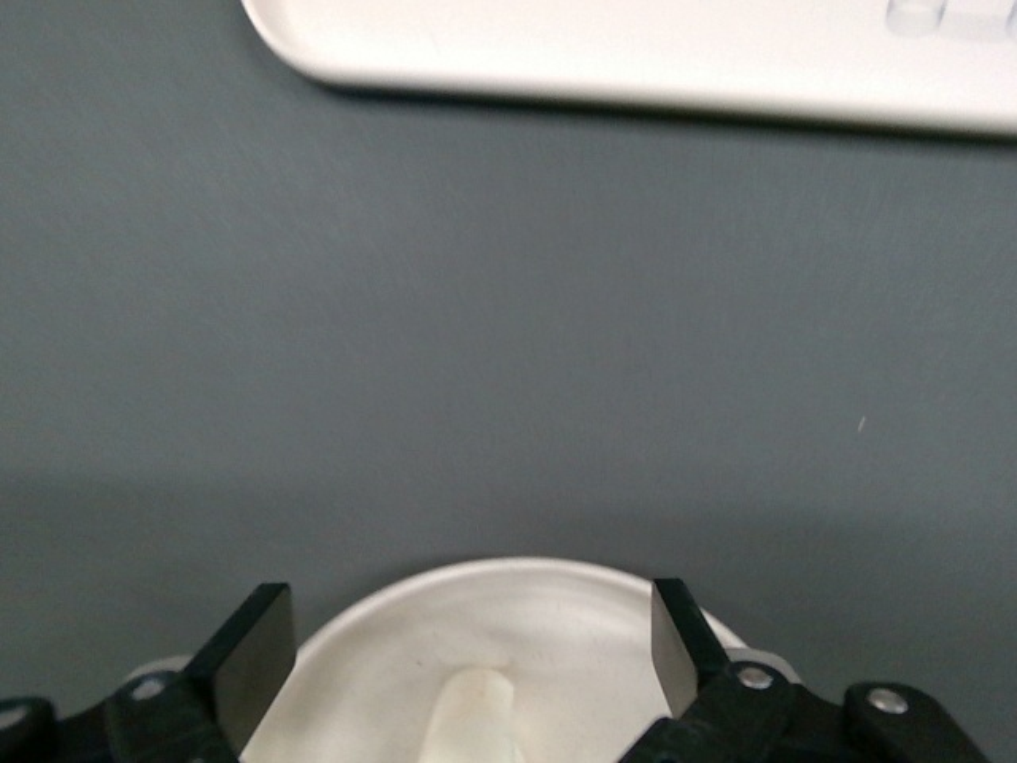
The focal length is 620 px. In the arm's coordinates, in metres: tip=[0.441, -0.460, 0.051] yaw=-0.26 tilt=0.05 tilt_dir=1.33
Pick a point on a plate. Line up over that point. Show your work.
Plate: pixel (556, 638)
Where the gripper would land: (483, 564)
Offset right in the image ≈ 0.024 m
Offset up in the image ≈ -0.030 m
Image right, in the arm's axes = (cos(yaw), sin(yaw)) = (cos(-0.26), sin(-0.26)) = (0.966, -0.257)
Image up, in the arm's axes = (-sin(yaw), cos(yaw)) = (0.257, 0.966)
Move = offset right × image right + offset up × image up = 0.024 × (0.966, -0.257) + (-0.030) × (0.257, 0.966) = (0.015, -0.035) m
Target = tip + move = (0.441, -0.460) + (0.015, -0.035) = (0.456, -0.495) m
Distance to move = √(0.015² + (-0.035)²) = 0.038 m
Lined up before moving (within 0.02 m)? 0.038 ≥ 0.02, so no
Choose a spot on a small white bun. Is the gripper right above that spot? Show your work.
Small white bun: pixel (479, 717)
Where the gripper would land: (483, 564)
Offset right in the image ≈ -0.003 m
Offset up in the image ≈ -0.052 m
Image right, in the arm's axes = (cos(yaw), sin(yaw)) = (cos(-0.26), sin(-0.26)) = (0.966, -0.257)
Image up, in the arm's axes = (-sin(yaw), cos(yaw)) = (0.257, 0.966)
Move = offset right × image right + offset up × image up = -0.003 × (0.966, -0.257) + (-0.052) × (0.257, 0.966) = (-0.016, -0.049) m
Target = tip + move = (0.441, -0.460) + (-0.016, -0.049) = (0.425, -0.509) m
Distance to move = √((-0.016)² + (-0.049)²) = 0.052 m
Lined up (within 0.02 m)? 0.052 ≥ 0.02, so no
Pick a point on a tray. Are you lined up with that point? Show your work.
Tray: pixel (636, 48)
Where the gripper would land: (483, 564)
Offset right in the image ≈ 0.056 m
Offset up in the image ≈ 0.175 m
Image right, in the arm's axes = (cos(yaw), sin(yaw)) = (cos(-0.26), sin(-0.26)) = (0.966, -0.257)
Image up, in the arm's axes = (-sin(yaw), cos(yaw)) = (0.257, 0.966)
Move = offset right × image right + offset up × image up = 0.056 × (0.966, -0.257) + 0.175 × (0.257, 0.966) = (0.099, 0.155) m
Target = tip + move = (0.441, -0.460) + (0.099, 0.155) = (0.540, -0.305) m
Distance to move = √(0.099² + 0.155²) = 0.184 m
Lined up (within 0.02 m)? 0.184 ≥ 0.02, so no
